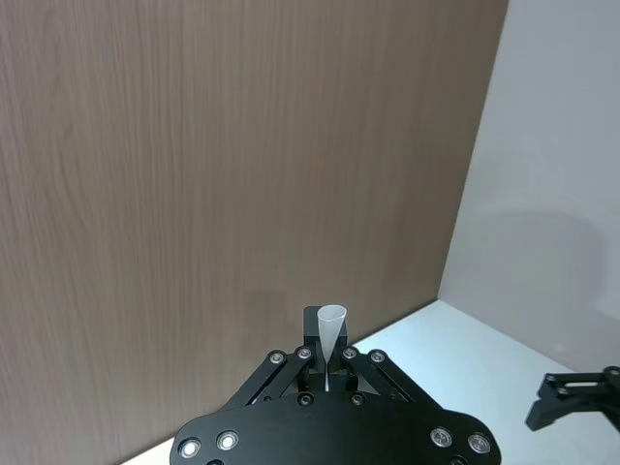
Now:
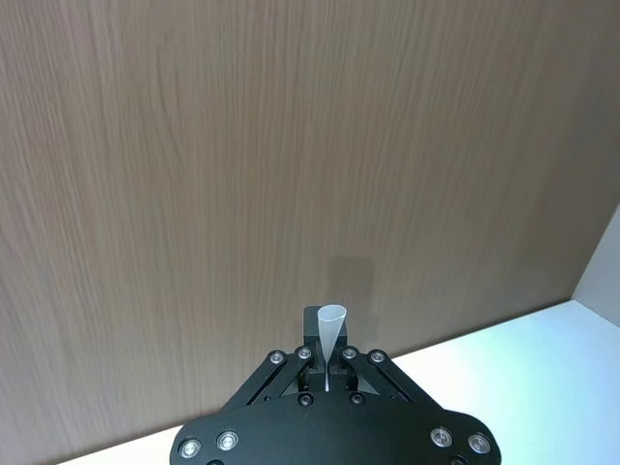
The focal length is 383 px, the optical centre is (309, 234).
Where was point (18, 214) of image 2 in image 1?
out of view
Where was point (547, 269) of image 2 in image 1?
[413, 277]
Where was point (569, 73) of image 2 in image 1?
[394, 131]
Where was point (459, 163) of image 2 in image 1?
[325, 204]
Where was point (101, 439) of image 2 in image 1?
out of view
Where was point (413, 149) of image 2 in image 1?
[286, 199]
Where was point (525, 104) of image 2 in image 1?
[367, 156]
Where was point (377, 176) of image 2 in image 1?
[260, 223]
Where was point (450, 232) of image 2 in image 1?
[328, 259]
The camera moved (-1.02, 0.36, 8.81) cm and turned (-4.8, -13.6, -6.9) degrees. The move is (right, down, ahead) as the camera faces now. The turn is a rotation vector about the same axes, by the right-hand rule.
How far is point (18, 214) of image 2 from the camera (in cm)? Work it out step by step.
Match in image 1: out of view, so can't triangulate
Depth by eye ~ 25.4 cm
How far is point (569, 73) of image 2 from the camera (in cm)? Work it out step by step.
Match in image 1: (394, 131)
Lens distortion: small
Corrected for the turn = (394, 131) rotated by (4.8, 13.6, 6.9) degrees = (516, 103)
Shift in x = 516 - 569 = -53 px
Pixels from centre = 516 - 309 = 207 px
Depth = (focal length * move right - pixels from centre * move ahead) / shift = (383 * (-1.02) - 207 * 8.81) / (-53) = (-390.66 - 1823.67) / (-53) = -2214.33 / (-53) = 41.8 cm
